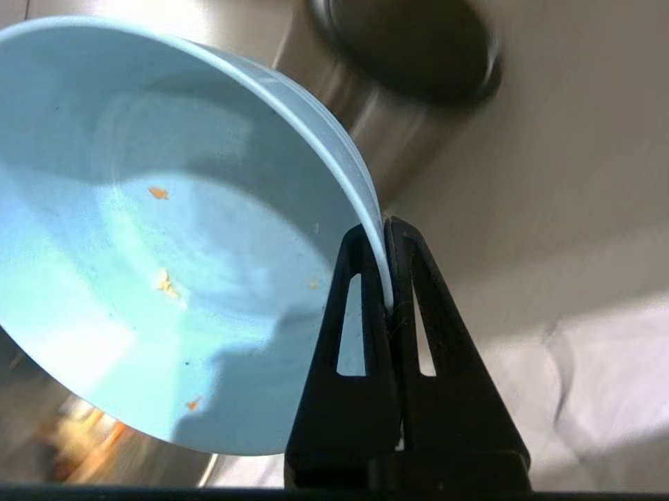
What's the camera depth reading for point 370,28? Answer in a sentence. Point 370,28 sits about 43.3 centimetres away.
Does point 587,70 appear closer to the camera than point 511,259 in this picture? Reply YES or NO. YES
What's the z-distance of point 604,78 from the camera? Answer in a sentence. It's 35.2 centimetres away.
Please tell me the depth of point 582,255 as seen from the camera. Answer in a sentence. It's roughly 37.7 centimetres from the lens.
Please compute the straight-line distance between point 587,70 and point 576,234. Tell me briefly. Approximately 13.7 centimetres.
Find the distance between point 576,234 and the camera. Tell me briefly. Close to 38.0 centimetres.
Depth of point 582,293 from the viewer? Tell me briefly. 37.9 centimetres, roughly.
